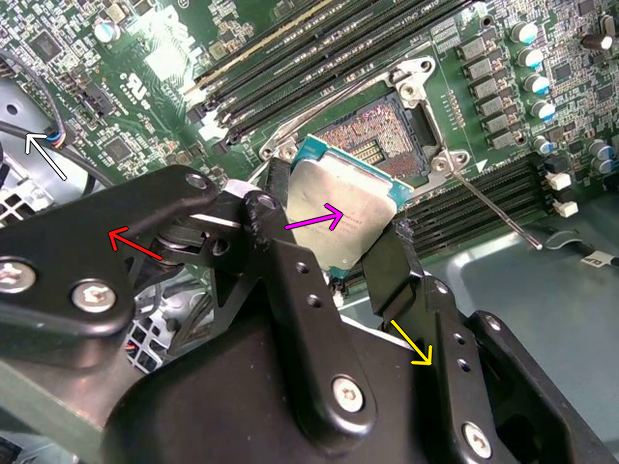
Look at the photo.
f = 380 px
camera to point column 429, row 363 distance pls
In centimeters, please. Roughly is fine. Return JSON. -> {"value_cm": 9}
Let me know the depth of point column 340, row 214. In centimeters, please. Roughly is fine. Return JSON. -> {"value_cm": 14}
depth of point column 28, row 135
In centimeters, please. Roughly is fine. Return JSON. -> {"value_cm": 20}
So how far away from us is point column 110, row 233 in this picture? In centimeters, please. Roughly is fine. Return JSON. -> {"value_cm": 7}
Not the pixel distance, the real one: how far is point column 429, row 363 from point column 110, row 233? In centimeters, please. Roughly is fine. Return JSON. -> {"value_cm": 7}
